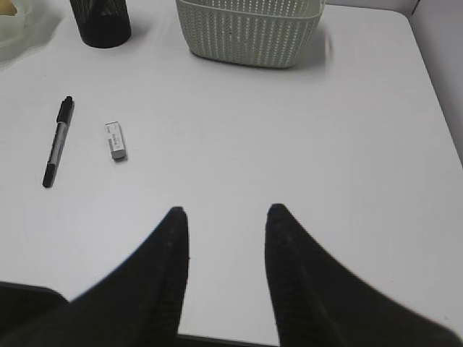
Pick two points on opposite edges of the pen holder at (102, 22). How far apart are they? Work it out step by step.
Actual span: about 7.4 cm
Edge pixels: (77, 24), (129, 24)
Span in pixels = 129 - 77 = 52 px
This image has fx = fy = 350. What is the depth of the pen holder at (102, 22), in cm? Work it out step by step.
Depth = focal length * actual span / span in pixels = 350 * 7.4 / 52 = 49.8 cm
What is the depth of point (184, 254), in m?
0.105
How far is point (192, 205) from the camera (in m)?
0.370
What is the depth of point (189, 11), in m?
0.461
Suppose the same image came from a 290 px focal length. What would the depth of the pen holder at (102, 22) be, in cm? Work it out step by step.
Depth = focal length * actual span / span in pixels = 290 * 7.4 / 52 = 41.3 cm
